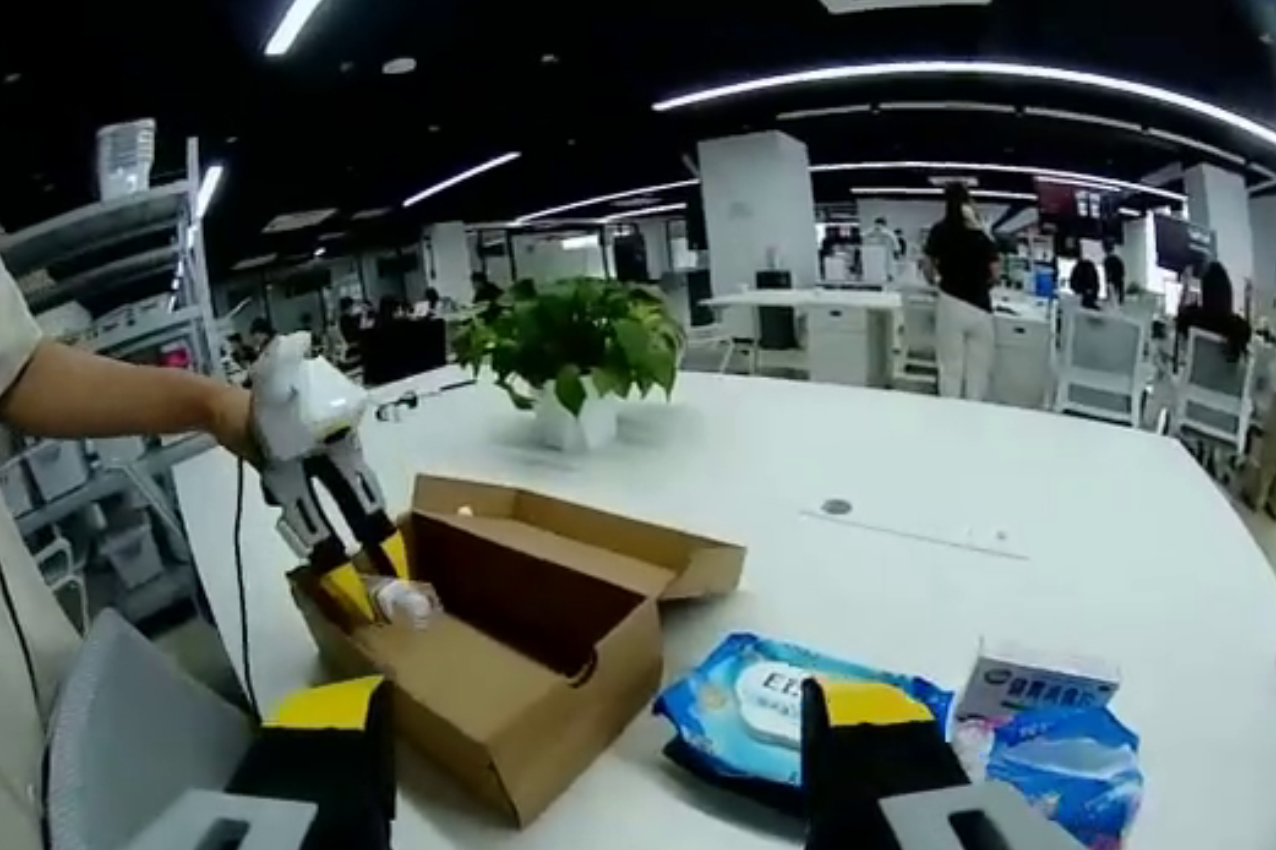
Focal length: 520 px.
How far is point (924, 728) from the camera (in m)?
0.073
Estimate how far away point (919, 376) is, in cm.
267.1
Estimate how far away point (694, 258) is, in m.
5.656
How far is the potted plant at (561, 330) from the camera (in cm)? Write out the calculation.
Real size ≈ 24.2 cm
Opposite edges: (522, 281), (615, 399)
Size in the image = √((615 − 522)² + (399 − 281)²) = 150 px
Distance from the camera = focal length × real size / size in the image = 520 × 24.2 / 150 = 83.9 cm
